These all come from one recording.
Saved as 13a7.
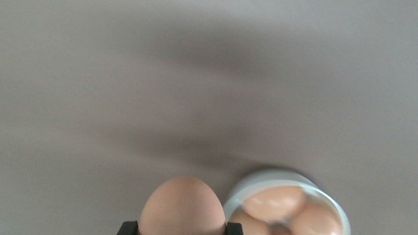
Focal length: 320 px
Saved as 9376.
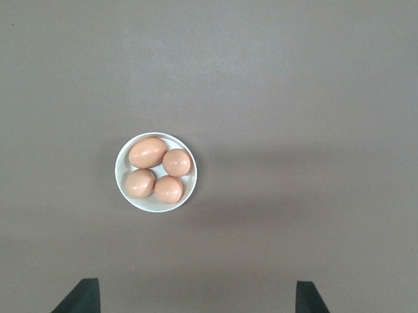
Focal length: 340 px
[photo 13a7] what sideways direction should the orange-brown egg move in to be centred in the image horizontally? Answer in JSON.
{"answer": "left"}
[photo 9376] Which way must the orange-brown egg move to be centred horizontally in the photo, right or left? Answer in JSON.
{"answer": "right"}
